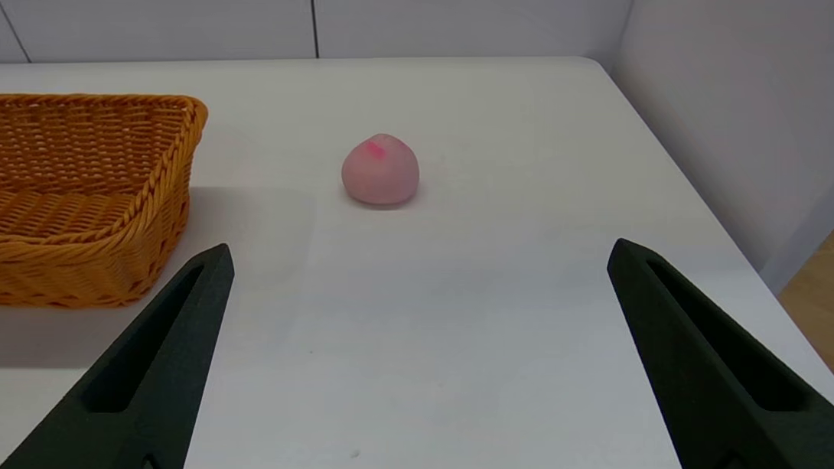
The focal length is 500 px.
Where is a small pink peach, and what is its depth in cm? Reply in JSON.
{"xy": [380, 169], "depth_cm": 39.4}
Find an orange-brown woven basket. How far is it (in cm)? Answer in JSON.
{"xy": [36, 195], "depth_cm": 44.3}
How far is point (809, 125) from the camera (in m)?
0.345
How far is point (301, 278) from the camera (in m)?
0.366
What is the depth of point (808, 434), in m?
0.070
